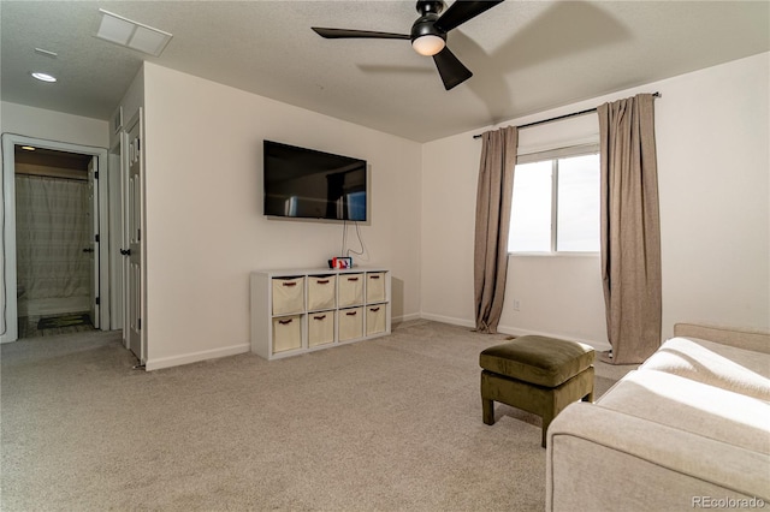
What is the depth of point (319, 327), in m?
3.60
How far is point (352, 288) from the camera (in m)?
3.83
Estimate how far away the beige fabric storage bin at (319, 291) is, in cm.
359.0
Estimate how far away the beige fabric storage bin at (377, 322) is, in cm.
410.4
